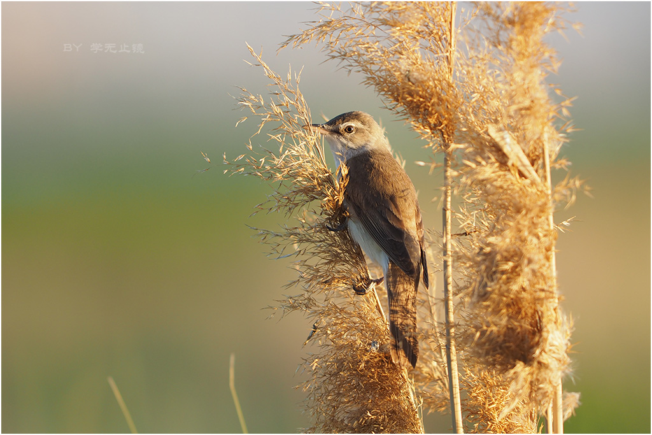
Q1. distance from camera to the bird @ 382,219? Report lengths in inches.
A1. Around 14.6 in.

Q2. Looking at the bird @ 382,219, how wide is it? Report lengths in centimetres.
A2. Around 4.7 cm.

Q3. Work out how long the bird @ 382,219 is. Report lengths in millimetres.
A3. Around 170 mm.

